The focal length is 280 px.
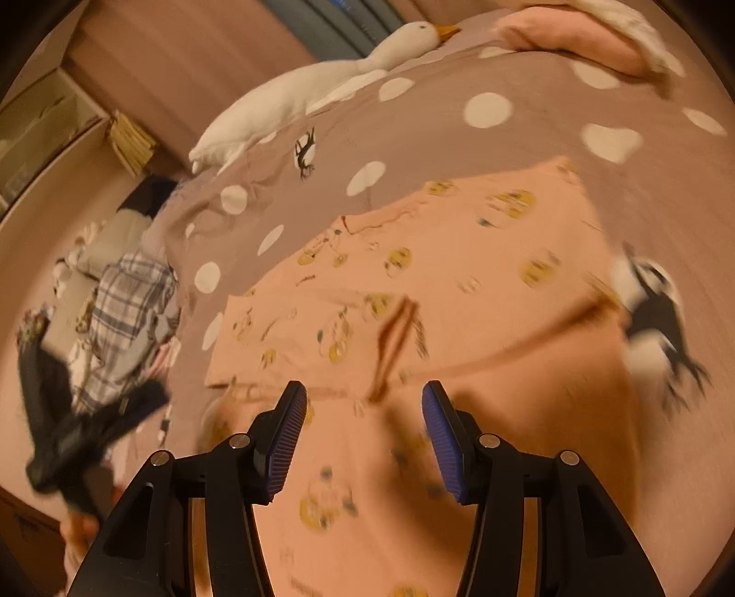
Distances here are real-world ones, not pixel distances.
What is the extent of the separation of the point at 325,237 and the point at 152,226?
89.2 centimetres

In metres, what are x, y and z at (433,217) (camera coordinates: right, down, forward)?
(0.054, -0.080, 0.218)

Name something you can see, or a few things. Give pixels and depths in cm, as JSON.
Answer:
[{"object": "plush goose", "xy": [321, 87], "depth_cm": 47.4}, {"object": "sleeve cuff", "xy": [394, 340], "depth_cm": 17.4}]

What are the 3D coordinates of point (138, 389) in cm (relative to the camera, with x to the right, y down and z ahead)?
(-15.9, 5.1, 14.4)

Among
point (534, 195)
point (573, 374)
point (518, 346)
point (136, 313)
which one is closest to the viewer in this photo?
point (573, 374)

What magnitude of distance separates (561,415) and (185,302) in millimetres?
619

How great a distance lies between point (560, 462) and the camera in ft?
0.186

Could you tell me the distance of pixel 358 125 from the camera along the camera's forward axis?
1.184ft

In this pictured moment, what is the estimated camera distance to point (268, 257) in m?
0.398

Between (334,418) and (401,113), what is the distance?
387mm

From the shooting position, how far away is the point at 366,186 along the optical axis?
1.083 ft

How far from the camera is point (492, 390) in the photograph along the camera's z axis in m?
0.124

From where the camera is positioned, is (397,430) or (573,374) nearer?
(573,374)

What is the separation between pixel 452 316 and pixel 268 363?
157 mm

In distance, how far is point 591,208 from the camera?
4.84 inches

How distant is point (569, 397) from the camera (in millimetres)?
99

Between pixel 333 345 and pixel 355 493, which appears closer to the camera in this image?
pixel 355 493

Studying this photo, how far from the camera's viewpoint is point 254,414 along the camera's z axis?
224mm
